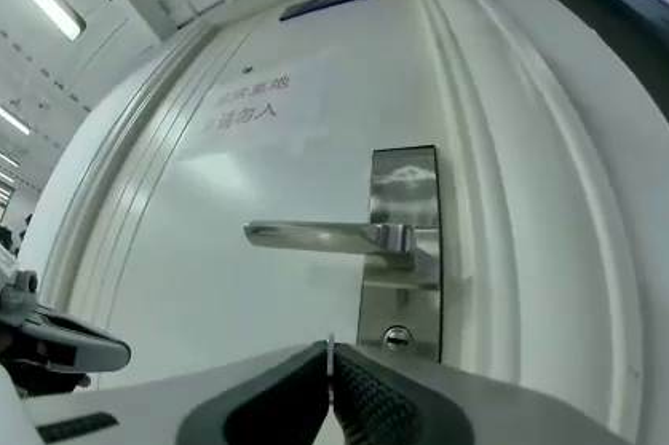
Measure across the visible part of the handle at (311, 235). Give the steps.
Real size ≈ 13.9 cm
Edges: (243, 227), (416, 249)
Size in pixels = √((416 − 243)² + (249 − 227)²) = 174 px
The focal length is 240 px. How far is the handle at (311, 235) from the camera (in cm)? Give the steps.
Depth = focal length × real size ÷ size in pixels = 240 × 13.9 ÷ 174 = 19.2 cm
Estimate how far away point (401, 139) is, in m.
0.279
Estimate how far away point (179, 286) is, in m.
0.299
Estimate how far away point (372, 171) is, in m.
0.271
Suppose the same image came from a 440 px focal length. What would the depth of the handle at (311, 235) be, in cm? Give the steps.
Depth = focal length × real size ÷ size in pixels = 440 × 13.9 ÷ 174 = 35.1 cm
